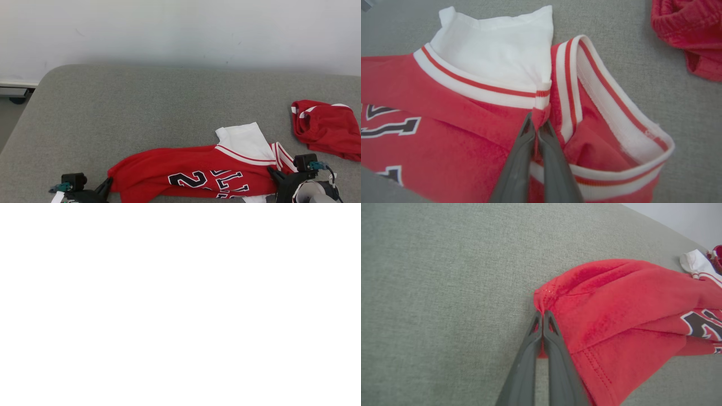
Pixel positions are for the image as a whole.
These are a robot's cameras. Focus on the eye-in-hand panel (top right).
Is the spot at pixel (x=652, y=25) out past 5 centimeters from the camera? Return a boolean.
true
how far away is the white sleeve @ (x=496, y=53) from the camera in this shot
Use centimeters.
I'd say 12.3 centimeters.
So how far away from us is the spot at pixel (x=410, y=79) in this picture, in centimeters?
It's 11.0 centimeters away.
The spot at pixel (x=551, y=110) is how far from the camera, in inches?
The camera is 3.8 inches from the spot at pixel (x=551, y=110).
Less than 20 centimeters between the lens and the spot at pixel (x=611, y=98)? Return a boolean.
true
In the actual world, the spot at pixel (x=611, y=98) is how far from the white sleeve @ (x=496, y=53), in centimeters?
Approximately 10.2 centimeters.
